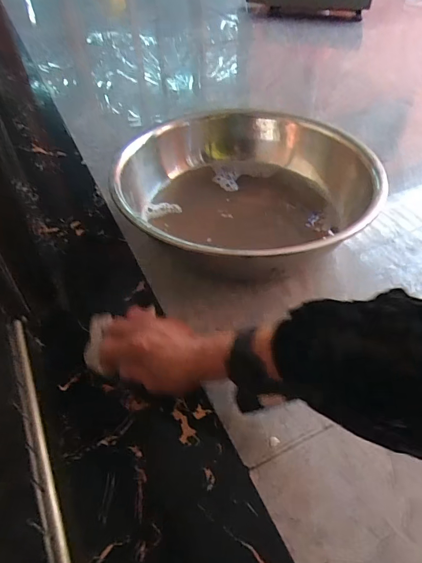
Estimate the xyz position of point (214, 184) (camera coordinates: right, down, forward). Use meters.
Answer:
(0.007, -0.172, 0.684)

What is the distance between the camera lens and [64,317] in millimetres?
513

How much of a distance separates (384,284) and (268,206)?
21.9cm

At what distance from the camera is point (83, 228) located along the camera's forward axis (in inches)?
25.40

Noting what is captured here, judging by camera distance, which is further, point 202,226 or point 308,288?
point 202,226

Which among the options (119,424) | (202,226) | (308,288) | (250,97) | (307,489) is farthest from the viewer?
(250,97)

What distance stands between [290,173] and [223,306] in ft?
1.04

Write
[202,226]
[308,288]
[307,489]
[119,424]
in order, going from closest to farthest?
[307,489] → [119,424] → [308,288] → [202,226]

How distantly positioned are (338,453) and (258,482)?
0.09 meters

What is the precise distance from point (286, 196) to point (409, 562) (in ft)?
1.67

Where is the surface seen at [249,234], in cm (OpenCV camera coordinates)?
(6.1, -7.6, 62.3)

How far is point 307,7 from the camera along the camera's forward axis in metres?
1.51

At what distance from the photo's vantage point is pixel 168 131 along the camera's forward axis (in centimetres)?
66.1

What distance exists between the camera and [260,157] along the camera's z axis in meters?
0.70

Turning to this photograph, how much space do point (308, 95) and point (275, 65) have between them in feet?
1.37

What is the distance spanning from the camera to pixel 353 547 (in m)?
0.34

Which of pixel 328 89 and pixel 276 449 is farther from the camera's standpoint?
pixel 328 89

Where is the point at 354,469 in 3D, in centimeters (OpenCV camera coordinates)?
(14.0, 18.4, 37.9)

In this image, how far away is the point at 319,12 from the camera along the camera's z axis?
1.54 meters

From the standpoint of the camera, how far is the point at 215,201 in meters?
0.65

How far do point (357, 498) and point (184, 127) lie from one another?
594 mm

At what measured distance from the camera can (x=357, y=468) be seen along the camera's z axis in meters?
0.38
